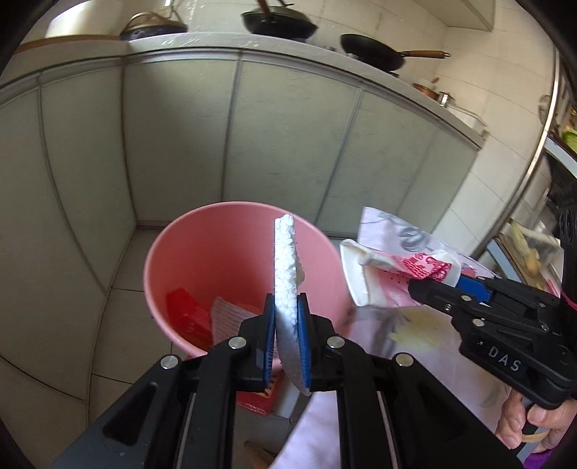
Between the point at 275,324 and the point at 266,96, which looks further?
the point at 266,96

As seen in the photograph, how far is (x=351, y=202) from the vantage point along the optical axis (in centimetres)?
91.0

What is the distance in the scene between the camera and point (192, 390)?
0.063m

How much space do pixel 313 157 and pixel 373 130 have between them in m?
0.245

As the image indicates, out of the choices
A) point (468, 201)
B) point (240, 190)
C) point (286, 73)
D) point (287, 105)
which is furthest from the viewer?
point (468, 201)

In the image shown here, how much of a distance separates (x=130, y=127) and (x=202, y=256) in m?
0.605

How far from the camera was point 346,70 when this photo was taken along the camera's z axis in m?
0.510

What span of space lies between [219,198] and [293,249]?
74.3cm

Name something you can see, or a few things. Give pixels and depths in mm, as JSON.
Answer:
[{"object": "tiled floor", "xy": [118, 317], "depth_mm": 550}, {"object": "pale cupboard doors", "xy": [172, 137], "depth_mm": 595}, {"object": "pink bucket", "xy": [201, 249], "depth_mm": 300}]

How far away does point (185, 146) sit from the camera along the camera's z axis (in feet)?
2.066

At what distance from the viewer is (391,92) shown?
0.573m

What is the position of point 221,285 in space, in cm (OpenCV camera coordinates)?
(-11.2, 6.9, 36.6)

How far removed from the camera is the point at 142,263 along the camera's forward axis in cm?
71.7

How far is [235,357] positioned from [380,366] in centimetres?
5.4

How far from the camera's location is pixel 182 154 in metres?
0.646

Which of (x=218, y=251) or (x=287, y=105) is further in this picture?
(x=287, y=105)

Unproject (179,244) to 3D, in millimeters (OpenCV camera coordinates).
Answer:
(-136, -1, 259)

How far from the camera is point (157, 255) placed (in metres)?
0.214
